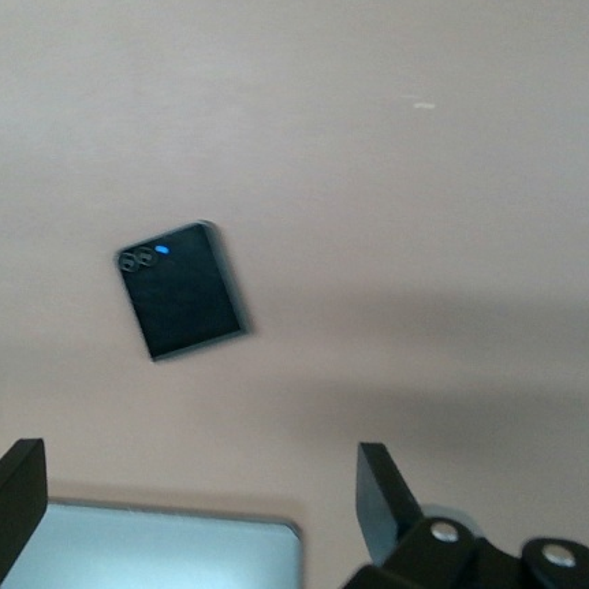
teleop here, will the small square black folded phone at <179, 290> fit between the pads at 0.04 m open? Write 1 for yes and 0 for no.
0
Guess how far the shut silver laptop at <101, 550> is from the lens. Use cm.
39.3 cm.
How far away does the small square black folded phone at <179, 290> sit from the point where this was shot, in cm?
36.3 cm.
